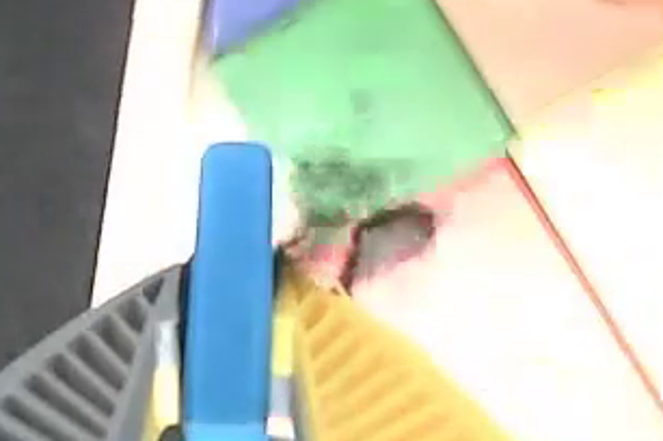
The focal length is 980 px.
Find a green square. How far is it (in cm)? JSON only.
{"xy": [359, 87], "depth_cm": 15.1}
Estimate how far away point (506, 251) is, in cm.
15.8
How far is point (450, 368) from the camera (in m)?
0.167
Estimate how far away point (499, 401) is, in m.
0.169
